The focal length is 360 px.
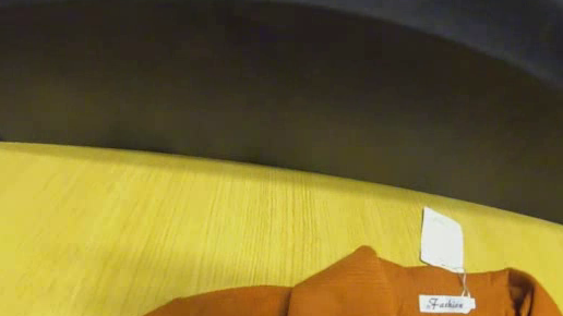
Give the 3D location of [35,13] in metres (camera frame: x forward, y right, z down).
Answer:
(0.200, -0.171, -0.142)

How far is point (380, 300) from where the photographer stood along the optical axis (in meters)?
0.208

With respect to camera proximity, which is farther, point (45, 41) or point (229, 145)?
point (229, 145)

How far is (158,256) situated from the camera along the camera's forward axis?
223 millimetres

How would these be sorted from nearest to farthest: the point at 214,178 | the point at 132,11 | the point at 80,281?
the point at 80,281 < the point at 132,11 < the point at 214,178

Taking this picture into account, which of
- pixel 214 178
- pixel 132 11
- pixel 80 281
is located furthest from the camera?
pixel 214 178

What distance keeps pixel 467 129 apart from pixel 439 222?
0.357 feet

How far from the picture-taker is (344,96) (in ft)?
0.907

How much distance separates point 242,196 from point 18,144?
262 millimetres

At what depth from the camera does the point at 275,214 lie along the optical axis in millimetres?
287

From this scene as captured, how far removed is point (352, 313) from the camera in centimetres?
19.8

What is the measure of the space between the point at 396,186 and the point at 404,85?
13.9 cm

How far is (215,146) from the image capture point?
1.069 ft

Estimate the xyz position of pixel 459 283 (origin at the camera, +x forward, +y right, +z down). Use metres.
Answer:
(0.254, 0.159, 0.106)

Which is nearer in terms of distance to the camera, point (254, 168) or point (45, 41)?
point (45, 41)

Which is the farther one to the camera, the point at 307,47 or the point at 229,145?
the point at 229,145

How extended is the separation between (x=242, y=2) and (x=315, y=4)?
4.8 centimetres

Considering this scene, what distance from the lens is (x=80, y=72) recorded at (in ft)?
0.822

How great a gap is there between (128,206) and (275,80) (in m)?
0.165

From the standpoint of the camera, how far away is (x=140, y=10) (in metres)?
0.215

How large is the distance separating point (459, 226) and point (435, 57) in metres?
0.195

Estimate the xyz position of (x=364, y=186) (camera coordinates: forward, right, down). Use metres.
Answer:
(0.348, 0.085, 0.030)

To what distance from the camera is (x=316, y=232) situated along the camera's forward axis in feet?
0.913
